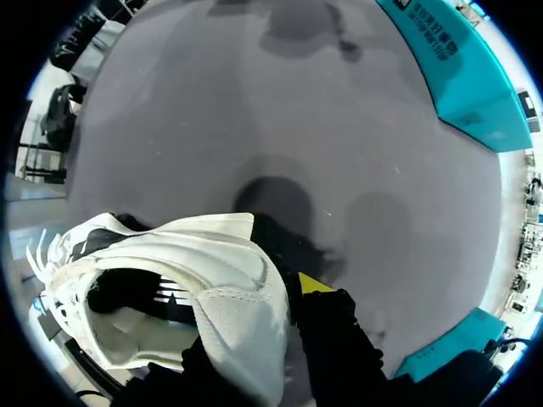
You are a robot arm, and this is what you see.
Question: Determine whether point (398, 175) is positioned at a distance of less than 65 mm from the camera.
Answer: No.

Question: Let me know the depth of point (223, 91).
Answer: 5.7 in.

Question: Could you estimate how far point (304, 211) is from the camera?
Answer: 6.1 in.

